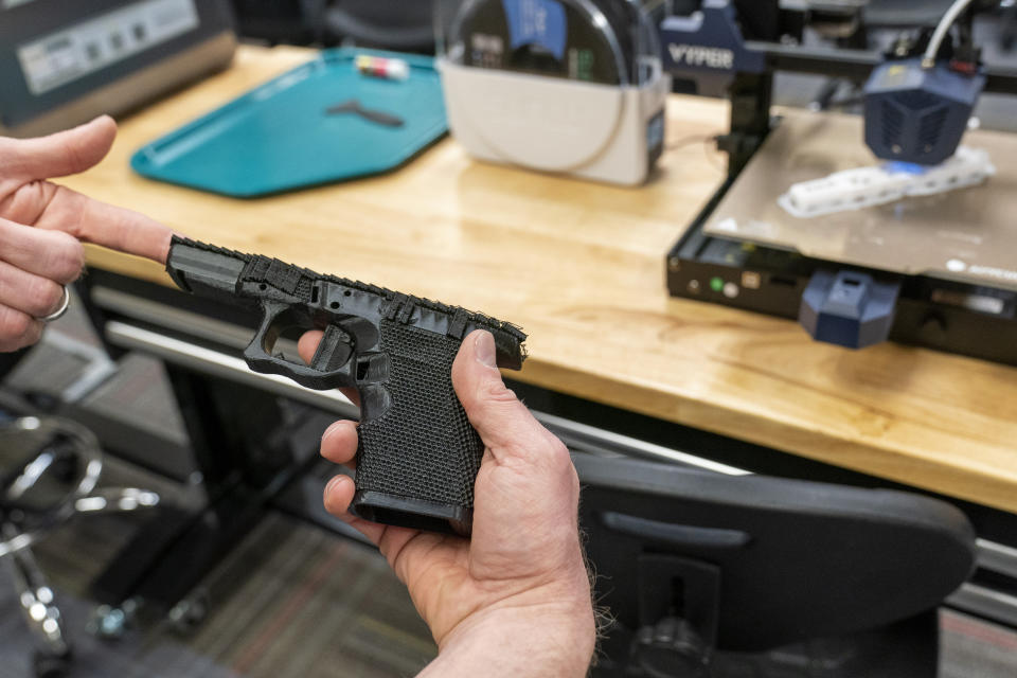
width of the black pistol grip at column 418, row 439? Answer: The black pistol grip at column 418, row 439: about 6.3 cm.
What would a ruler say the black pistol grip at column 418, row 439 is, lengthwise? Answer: close to 10.5 cm
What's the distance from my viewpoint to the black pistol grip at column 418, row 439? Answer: The depth is 69.4 cm.
